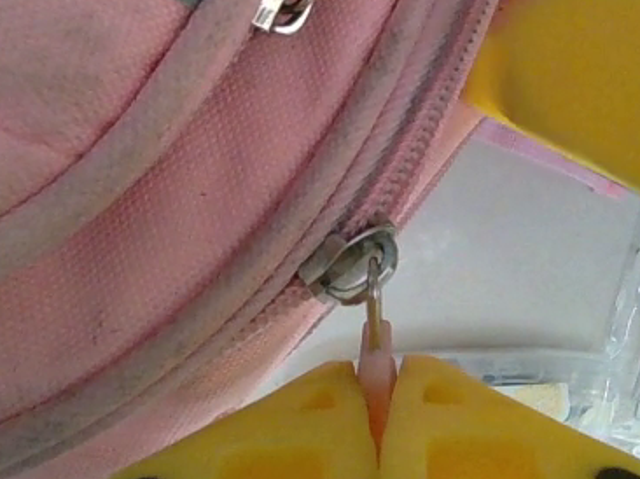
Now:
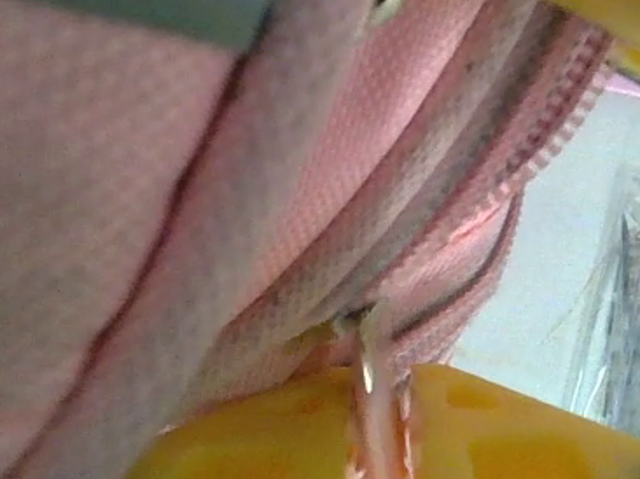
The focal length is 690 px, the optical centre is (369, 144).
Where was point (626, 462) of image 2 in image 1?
on the gripper
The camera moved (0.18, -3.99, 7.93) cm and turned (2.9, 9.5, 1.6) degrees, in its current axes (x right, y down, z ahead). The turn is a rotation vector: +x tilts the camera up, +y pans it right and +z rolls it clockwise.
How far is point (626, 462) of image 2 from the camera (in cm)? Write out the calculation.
Match in image 1: it moves with the camera, so can't triangulate
Depth by eye: about 6.5 cm
